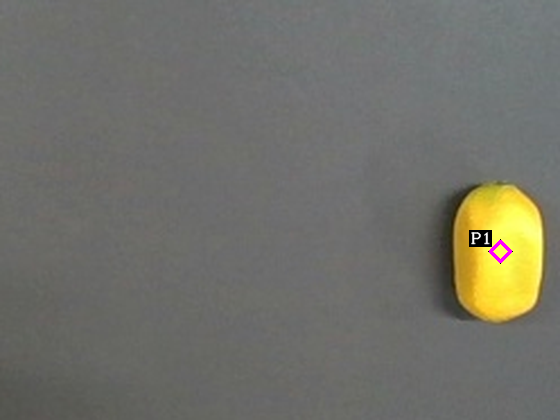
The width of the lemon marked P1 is 5.1 cm.
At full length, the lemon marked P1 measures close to 8.1 cm.
